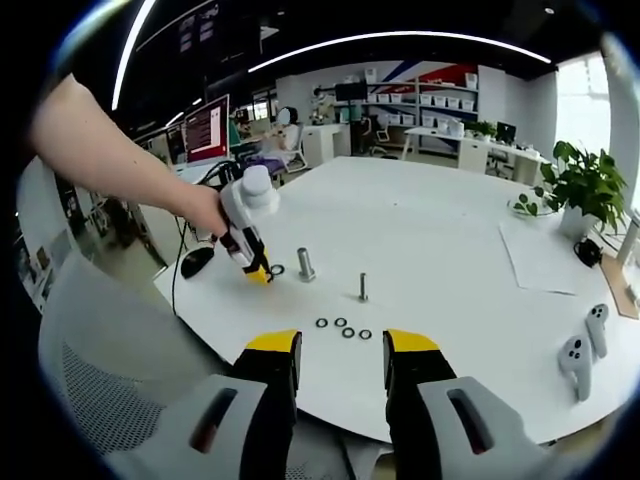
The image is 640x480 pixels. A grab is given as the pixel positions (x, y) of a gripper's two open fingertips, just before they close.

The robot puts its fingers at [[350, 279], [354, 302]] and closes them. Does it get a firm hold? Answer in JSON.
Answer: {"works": false, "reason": "slips"}

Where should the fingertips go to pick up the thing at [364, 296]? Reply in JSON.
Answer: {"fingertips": [[358, 301], [367, 278]]}

